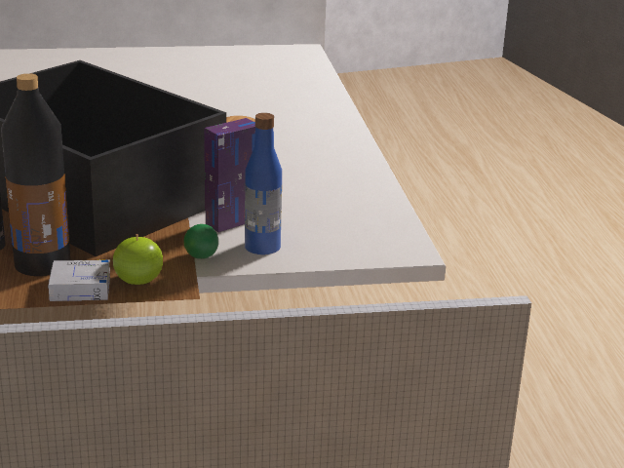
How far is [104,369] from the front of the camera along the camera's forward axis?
1.407 metres

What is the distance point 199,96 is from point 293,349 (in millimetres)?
1181

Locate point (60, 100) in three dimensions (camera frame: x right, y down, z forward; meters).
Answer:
(-0.483, -0.256, 2.152)

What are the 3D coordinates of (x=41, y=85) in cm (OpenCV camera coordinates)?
(-51.0, -28.0, 210.5)

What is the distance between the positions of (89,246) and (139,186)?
0.417 feet

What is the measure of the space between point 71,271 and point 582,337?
1.704m

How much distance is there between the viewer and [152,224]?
6.186 feet

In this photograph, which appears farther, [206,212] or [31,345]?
[206,212]

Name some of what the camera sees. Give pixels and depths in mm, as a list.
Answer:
- bottle (35, 181): 1674 mm

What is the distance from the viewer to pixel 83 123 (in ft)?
7.260

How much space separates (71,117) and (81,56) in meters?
0.589

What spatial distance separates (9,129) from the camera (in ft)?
5.406

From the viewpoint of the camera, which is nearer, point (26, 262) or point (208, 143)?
point (26, 262)

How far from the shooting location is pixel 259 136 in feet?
5.774

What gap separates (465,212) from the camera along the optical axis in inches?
144.60

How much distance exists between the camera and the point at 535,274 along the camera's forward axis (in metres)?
3.304

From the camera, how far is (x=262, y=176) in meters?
1.773

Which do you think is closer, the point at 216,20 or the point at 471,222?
the point at 216,20
